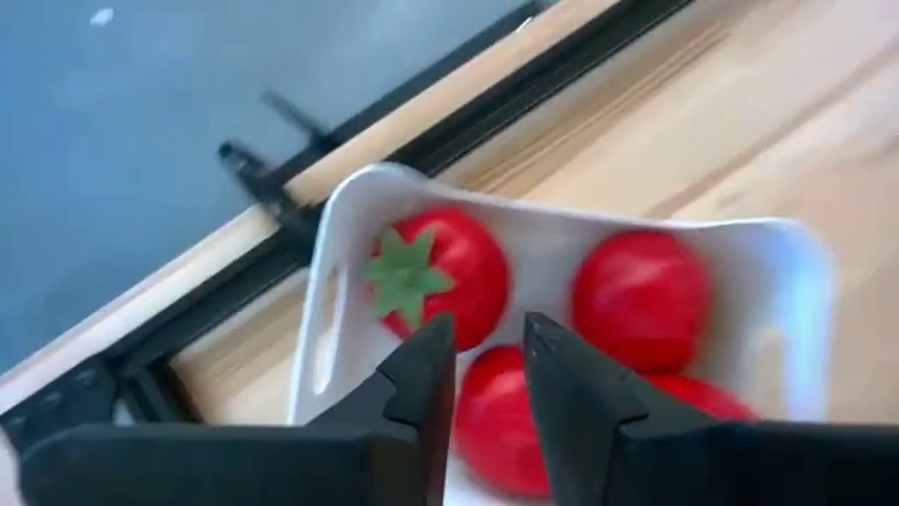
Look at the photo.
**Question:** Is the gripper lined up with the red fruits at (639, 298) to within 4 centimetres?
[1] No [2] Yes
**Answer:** 1

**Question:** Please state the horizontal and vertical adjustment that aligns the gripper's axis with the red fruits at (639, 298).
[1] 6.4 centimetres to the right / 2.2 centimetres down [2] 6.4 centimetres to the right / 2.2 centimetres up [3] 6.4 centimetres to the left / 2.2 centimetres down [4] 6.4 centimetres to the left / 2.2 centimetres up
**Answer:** 1

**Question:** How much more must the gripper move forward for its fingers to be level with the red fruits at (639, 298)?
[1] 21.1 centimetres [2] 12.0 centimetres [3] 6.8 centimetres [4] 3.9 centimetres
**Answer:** 3

